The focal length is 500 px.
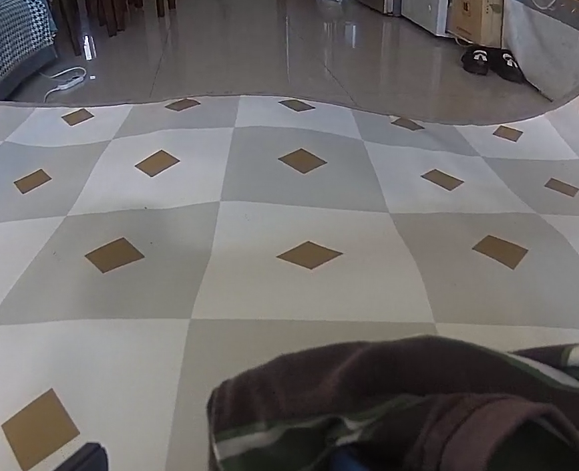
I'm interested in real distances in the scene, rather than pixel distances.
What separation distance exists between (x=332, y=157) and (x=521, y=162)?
11.48 inches

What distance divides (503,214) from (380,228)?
14.6 cm

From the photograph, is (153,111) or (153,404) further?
(153,111)

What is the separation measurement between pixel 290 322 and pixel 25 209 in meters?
0.371

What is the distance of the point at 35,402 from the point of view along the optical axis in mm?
278

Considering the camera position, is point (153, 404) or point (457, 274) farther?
point (457, 274)

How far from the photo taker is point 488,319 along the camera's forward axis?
35.1cm

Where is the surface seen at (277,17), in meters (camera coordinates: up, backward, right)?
(1.295, -2.756, -0.033)

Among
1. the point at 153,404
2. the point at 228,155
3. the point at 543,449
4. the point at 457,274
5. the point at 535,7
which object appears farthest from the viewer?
the point at 535,7

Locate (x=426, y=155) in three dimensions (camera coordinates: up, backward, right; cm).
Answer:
(11.3, -65.9, 18.6)

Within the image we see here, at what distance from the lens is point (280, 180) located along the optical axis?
0.546m

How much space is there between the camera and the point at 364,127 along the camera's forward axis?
71.8cm

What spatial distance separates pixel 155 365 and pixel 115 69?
181.6 centimetres

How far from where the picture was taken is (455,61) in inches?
81.43

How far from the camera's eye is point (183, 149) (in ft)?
1.995

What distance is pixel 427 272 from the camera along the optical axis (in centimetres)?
39.2

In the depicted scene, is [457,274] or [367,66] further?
[367,66]

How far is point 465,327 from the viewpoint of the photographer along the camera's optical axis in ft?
1.123

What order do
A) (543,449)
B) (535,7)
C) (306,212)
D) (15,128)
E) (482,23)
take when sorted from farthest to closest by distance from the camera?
1. (482,23)
2. (535,7)
3. (15,128)
4. (306,212)
5. (543,449)

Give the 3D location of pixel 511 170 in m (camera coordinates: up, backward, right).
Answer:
(0.100, -0.641, 0.306)

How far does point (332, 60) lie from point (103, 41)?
110.9cm

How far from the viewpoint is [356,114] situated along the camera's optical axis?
76.1 centimetres

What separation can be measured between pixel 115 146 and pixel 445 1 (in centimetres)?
212.3
